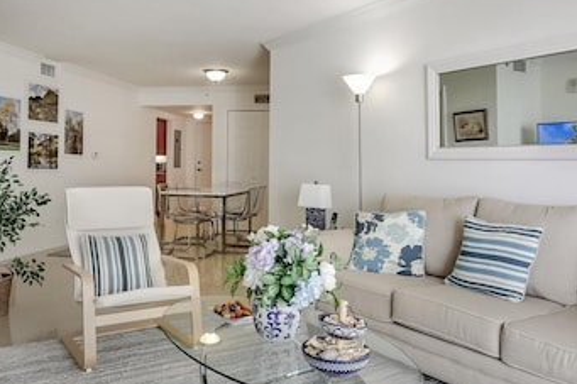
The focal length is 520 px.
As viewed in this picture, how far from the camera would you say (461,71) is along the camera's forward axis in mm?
3667

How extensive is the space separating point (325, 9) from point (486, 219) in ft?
7.40

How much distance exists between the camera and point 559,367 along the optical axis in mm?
2114

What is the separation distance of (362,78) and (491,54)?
1047 mm

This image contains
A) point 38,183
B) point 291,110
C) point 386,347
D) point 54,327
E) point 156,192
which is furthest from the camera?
point 156,192

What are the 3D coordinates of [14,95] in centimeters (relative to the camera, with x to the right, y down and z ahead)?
(-321, -113, 580)

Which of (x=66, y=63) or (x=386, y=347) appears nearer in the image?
(x=386, y=347)

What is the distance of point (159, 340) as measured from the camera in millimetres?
3291

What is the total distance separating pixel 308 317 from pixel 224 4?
9.29 ft

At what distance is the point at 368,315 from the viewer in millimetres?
2970

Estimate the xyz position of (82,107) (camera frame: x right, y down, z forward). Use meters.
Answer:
(-2.94, -1.21, 7.13)

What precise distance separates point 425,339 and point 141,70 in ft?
19.0

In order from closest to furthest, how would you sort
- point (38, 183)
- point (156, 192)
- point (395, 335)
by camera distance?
point (395, 335), point (38, 183), point (156, 192)

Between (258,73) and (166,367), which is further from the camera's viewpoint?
(258,73)

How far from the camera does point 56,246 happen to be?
22.6ft

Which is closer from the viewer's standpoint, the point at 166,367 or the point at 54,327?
the point at 166,367

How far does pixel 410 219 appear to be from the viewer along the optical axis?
332 centimetres

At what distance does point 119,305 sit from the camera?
2991mm

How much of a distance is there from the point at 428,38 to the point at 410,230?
1538 millimetres

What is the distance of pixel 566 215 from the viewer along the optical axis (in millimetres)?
2807

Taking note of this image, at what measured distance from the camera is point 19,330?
3.45 metres

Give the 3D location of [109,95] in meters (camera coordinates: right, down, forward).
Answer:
(-2.79, -1.50, 7.79)

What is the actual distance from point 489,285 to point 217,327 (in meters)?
1.42
